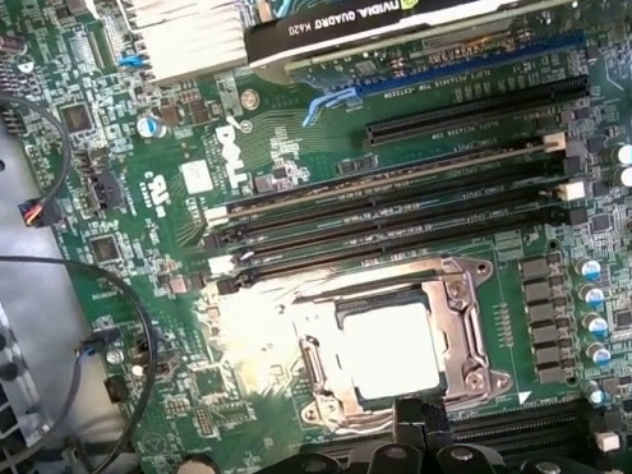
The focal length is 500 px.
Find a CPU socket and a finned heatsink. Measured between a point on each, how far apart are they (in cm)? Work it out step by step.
CPU socket: at (384, 332), depth ≈ 22.7 cm
Finned heatsink: at (180, 4), depth ≈ 19.7 cm
Offset in the image plane ≈ 15.6 cm
Depth offset = 22.7 - 19.7 = 3.0 cm
Distance = √(offset in the image plane² + depth offset²) = √(15.6² + 3.0²) = 15.9 cm
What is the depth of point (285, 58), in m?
0.143
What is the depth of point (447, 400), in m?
0.238
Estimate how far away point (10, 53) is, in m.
0.211
